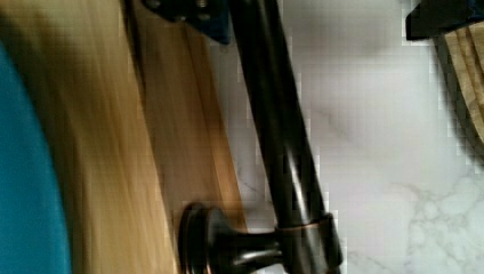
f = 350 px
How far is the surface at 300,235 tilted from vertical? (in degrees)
87 degrees
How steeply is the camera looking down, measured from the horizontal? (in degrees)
81 degrees
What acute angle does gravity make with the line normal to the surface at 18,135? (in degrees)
30 degrees
